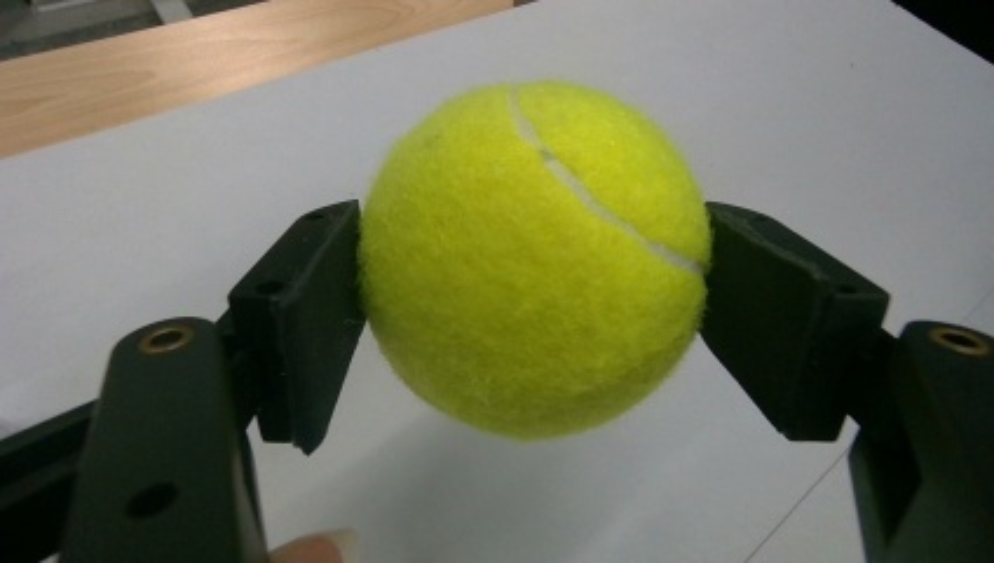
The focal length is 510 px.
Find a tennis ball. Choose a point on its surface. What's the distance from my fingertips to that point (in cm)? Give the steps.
Where the fingertips would meet: pixel (519, 259), depth: about 10.8 cm
Tennis ball: pixel (535, 242), depth: about 8.1 cm
Ahead = object depth - fingertip depth = 8.1 - 10.8 = -2.7 cm
Right of the fingertips: about 0.1 cm
Down from the fingertips: about -0.2 cm
Distance = sqrt(ahead^2 + right^2 + down^2) = sqrt((-2.7)^2 + 0.1^2 + (-0.2)^2) = 2.7 cm
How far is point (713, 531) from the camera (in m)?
0.18
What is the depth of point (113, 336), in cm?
18.6
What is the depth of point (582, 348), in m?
0.08
